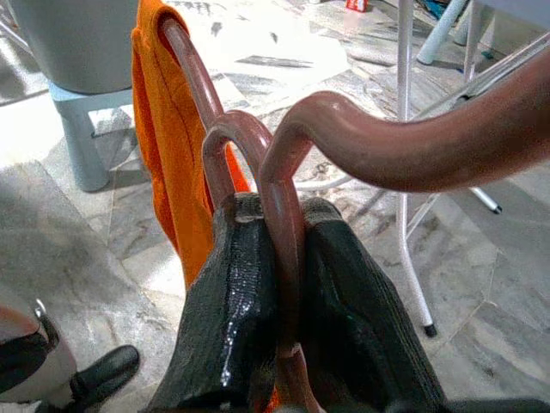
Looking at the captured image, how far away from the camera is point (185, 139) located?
0.152m

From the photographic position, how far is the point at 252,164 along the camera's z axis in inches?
2.80

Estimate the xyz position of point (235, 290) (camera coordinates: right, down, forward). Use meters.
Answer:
(-0.006, 0.014, 0.057)

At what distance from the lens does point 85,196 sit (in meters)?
0.921

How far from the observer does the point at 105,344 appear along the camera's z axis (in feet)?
2.353

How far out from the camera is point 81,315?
0.746m

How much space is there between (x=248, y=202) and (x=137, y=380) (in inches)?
29.57

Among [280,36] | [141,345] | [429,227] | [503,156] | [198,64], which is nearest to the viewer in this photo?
[503,156]

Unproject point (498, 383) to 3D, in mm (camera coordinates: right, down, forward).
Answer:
(498, 399, 766)

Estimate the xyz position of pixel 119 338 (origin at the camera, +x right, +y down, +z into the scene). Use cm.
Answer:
(-32.3, 28.5, 72.8)

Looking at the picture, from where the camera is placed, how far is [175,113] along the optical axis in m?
0.151

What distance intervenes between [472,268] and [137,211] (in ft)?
3.009

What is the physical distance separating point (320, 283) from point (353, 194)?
1.018m

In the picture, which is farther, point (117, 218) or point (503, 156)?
point (117, 218)

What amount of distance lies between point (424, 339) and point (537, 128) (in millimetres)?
881

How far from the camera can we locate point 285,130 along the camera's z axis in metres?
0.061

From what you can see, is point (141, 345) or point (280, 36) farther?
point (280, 36)

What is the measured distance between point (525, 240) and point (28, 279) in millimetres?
1327

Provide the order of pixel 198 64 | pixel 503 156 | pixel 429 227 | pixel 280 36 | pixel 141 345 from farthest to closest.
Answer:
1. pixel 280 36
2. pixel 429 227
3. pixel 141 345
4. pixel 198 64
5. pixel 503 156

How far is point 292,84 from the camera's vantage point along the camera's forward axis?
4.430 ft

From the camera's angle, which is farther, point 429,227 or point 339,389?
point 429,227

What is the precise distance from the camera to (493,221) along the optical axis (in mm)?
1060

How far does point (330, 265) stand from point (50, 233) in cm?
96.5
